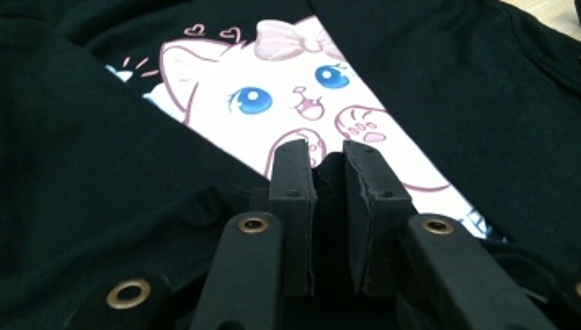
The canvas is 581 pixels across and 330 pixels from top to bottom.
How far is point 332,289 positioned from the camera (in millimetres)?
105

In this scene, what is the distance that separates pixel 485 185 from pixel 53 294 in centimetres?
17.7

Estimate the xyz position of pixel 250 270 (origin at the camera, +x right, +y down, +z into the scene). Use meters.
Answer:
(-0.007, 0.018, 0.061)

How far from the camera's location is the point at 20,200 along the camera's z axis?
144mm

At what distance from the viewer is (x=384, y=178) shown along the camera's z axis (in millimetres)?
87

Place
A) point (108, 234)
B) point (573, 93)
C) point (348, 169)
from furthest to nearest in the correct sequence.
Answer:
1. point (573, 93)
2. point (108, 234)
3. point (348, 169)

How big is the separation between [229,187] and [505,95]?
16.0 centimetres

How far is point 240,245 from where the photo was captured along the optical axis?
6.6 centimetres

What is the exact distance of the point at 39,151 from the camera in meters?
0.159

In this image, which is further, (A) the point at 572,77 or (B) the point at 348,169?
(A) the point at 572,77

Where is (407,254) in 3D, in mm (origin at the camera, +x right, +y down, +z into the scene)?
(24, 18, 73)

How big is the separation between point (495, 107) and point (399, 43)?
69mm

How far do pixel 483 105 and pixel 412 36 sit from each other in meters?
0.065

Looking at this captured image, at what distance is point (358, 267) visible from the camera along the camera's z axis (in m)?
0.088

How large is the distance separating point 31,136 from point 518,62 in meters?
0.267

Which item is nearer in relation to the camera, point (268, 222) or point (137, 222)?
point (268, 222)

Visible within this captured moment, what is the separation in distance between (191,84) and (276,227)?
142 mm

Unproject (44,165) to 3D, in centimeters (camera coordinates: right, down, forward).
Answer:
(-10.7, 0.0, 15.5)

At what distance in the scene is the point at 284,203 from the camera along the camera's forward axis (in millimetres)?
80

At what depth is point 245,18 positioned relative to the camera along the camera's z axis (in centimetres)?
23.0

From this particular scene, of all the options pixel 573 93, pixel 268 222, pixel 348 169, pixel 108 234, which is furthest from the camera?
pixel 573 93

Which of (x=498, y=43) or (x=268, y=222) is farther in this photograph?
(x=498, y=43)

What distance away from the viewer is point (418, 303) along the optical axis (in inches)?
2.81
